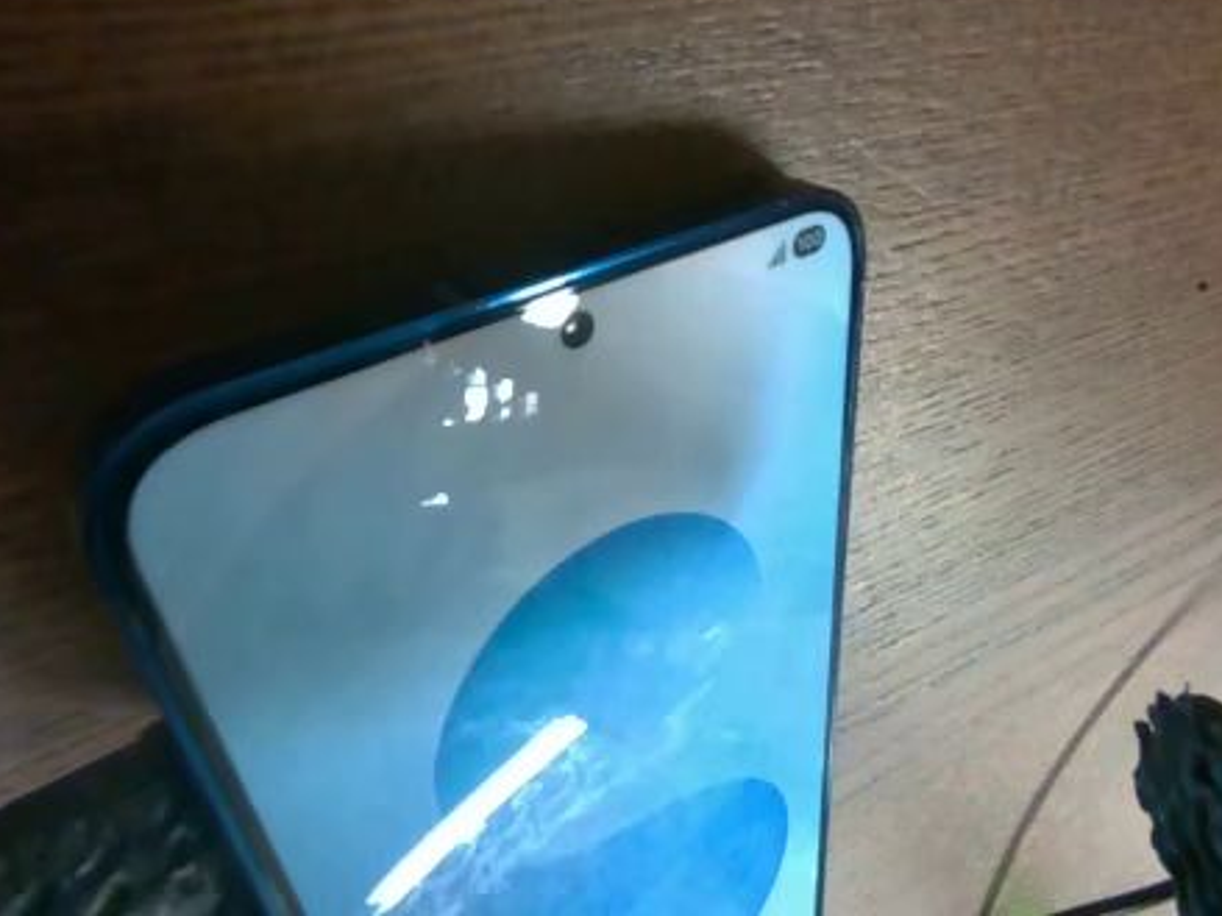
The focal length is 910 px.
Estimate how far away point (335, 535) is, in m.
0.075
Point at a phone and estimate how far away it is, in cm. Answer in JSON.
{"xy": [469, 535], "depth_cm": 8.3}
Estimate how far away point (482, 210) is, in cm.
8.6
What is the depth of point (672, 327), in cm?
8.7
